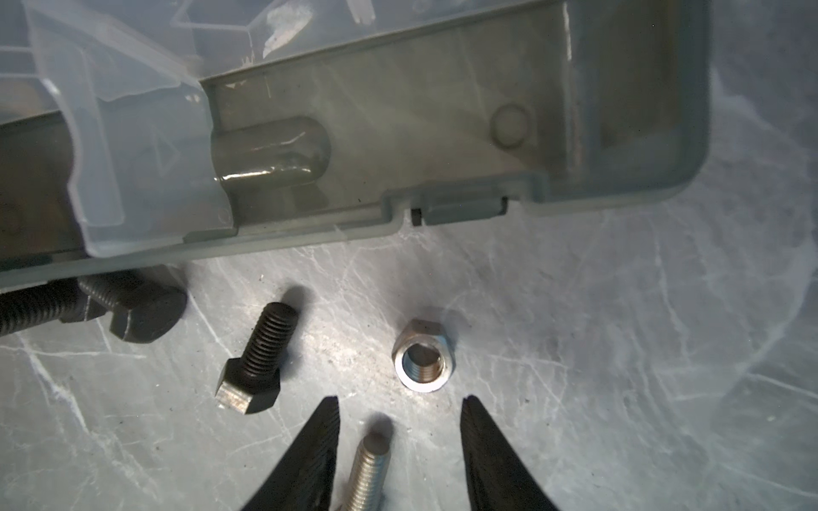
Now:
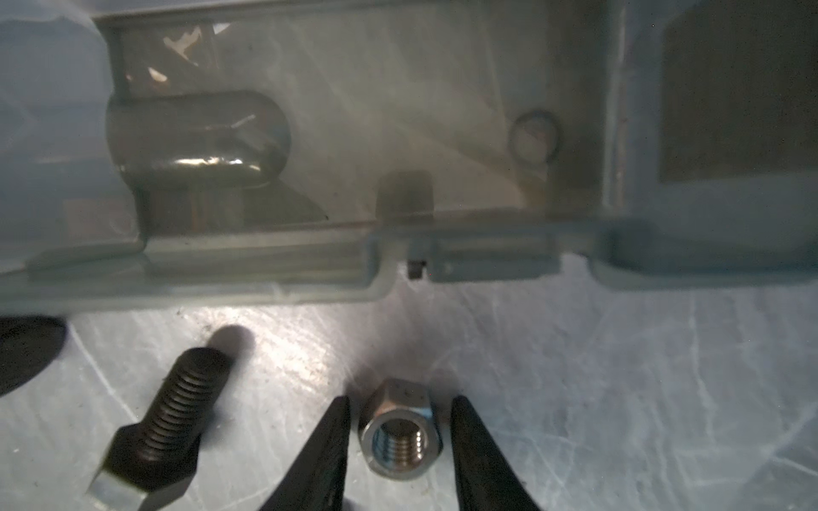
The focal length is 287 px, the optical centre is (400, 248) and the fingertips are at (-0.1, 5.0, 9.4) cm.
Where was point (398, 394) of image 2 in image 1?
[420, 328]
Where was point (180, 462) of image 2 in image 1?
[271, 380]
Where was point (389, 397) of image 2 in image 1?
[412, 329]
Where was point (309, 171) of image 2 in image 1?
[345, 168]
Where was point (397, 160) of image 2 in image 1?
[407, 153]
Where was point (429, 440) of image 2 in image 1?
[445, 359]
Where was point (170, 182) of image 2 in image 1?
[250, 185]
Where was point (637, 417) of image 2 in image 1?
[618, 343]
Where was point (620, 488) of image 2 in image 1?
[609, 403]
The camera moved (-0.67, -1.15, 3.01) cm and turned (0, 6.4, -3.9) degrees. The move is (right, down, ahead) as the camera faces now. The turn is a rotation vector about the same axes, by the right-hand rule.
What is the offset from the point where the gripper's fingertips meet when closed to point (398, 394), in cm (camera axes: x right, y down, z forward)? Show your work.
Same point in image 1: (420, 328)
Lens distortion: small
Corrected for the turn = (420, 328) rotated by (0, -6.4, 3.9) degrees = (382, 328)
Shift in y = 328 − 394 = -66 px
Pixels from centre = 328 − 248 = 80 px
Depth = (focal length × move down − pixels from centre × move ahead) / shift = (287 × (-1.15) − 80 × 3.01) / (-66) = (-330.05 − 240.8) / (-66) = -570.85 / (-66) = 8.6 cm
Right of the camera ≈ 0.0 cm
Down from the camera ≈ 4.1 cm
Offset = (right, down, depth) − fingertips = (0.0, 4.1, 8.6) − (-0.1, 5.0, 9.4) = (0.1, -0.9, -0.8) cm
Would the fingertips close on that exact spot? maybe
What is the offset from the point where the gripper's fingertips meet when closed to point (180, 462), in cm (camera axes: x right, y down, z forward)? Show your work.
Same point in image 1: (271, 380)
Lens distortion: small
Corrected for the turn = (271, 380) rotated by (0, -6.4, 3.9) degrees = (221, 377)
Shift in y = 377 − 462 = -85 px
Pixels from centre = 377 − 248 = 129 px
Depth = (focal length × move down − pixels from centre × move ahead) / shift = (287 × (-1.15) − 129 × 3.01) / (-85) = (-330.05 − 388.29) / (-85) = -718.34 / (-85) = 8.5 cm
Right of the camera ≈ -6.5 cm
Down from the camera ≈ 5.9 cm
Offset = (right, down, depth) − fingertips = (-6.5, 5.9, 8.5) − (-0.1, 5.0, 9.4) = (-6.4, 0.9, -0.9) cm
Would the fingertips close on that exact spot? no
